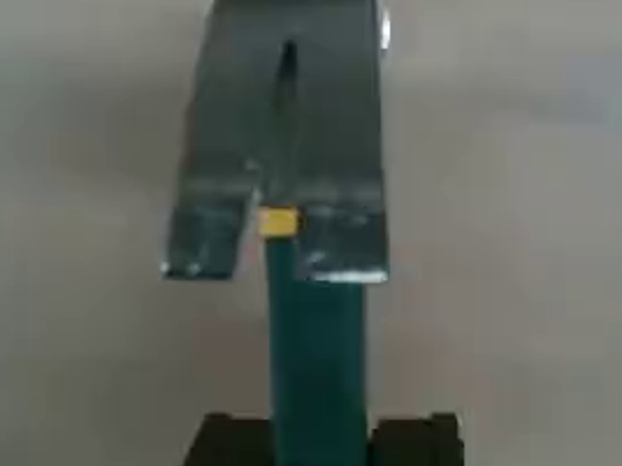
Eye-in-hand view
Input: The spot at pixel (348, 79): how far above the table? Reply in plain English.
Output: The spot at pixel (348, 79) is 135 millimetres above the table.
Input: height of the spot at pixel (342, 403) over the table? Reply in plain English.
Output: Measured up from the table, the spot at pixel (342, 403) is at 130 millimetres.
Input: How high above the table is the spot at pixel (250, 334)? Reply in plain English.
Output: Relative to the table, the height of the spot at pixel (250, 334) is 0 millimetres.
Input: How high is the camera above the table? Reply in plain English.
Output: The lens's height over the table is 247 millimetres.
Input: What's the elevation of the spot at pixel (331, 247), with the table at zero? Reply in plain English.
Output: Relative to the table, the height of the spot at pixel (331, 247) is 145 millimetres.
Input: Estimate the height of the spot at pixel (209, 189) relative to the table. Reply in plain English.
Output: Relative to the table, the height of the spot at pixel (209, 189) is 147 millimetres.
